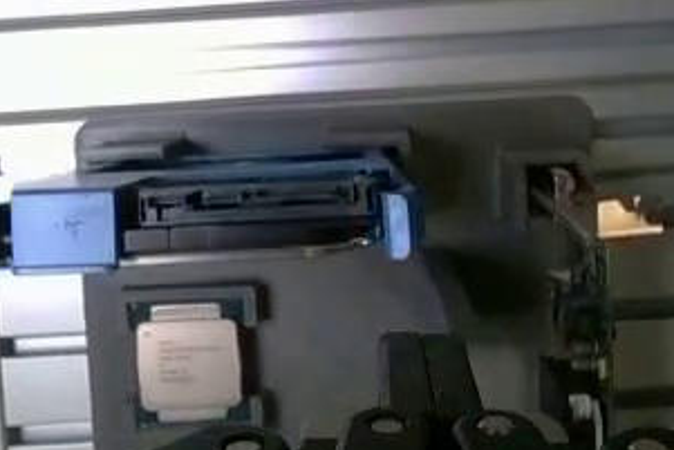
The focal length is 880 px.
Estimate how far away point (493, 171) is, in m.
0.373
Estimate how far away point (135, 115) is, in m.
0.376
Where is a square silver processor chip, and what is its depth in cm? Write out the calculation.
Location: (186, 345)
Edge pixels: (185, 304), (192, 418)
Size in the image = √((192 − 185)² + (418 − 304)²) = 114 px
Actual size ≈ 4.7 cm
Distance = focal length × actual size / size in the image = 880 × 4.7 / 114 = 36.3 cm
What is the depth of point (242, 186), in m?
0.228
